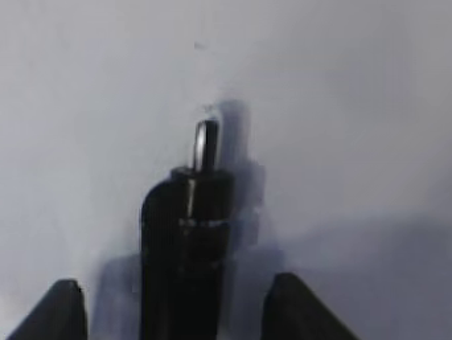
Say the move that gets the fingers lined up with the pen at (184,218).
0.2 cm right; 1.8 cm up
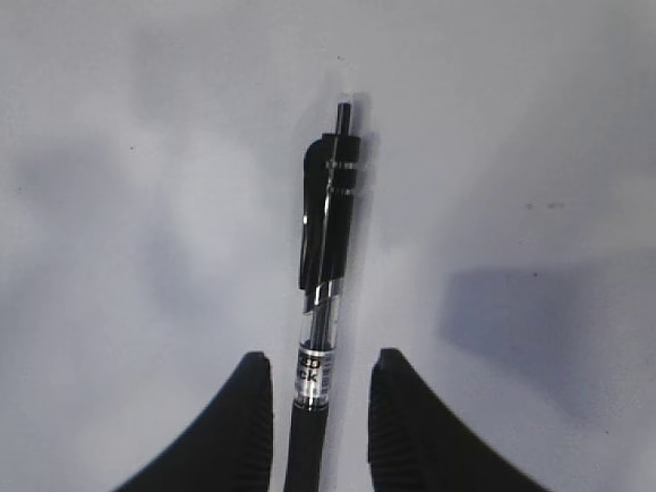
Say the move that gets the fingers lined up with the pen.
0.6 cm right; 3.1 cm up
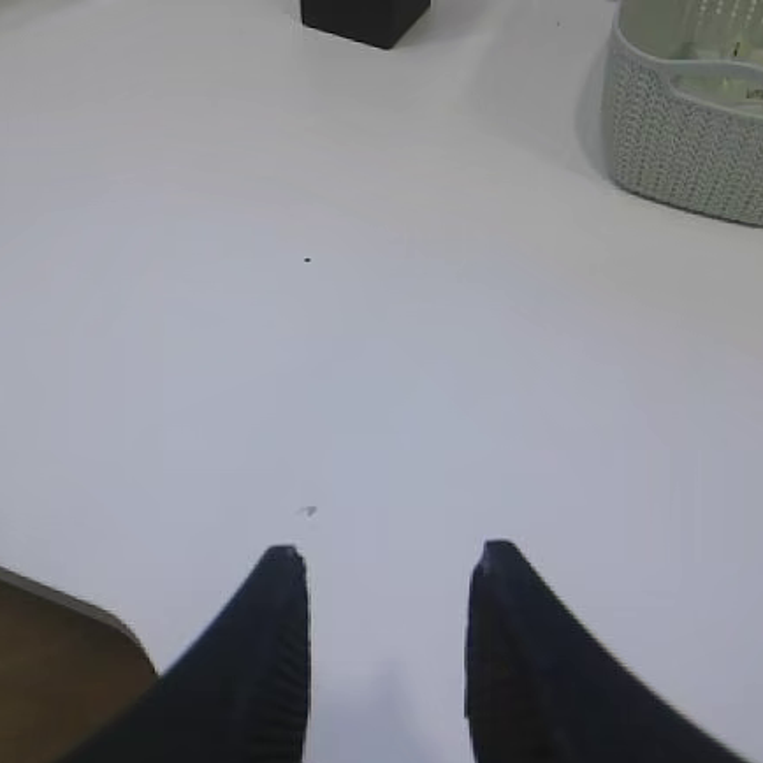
Say the move that gets the fingers lined up with the basket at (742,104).
19.0 cm right; 2.2 cm up
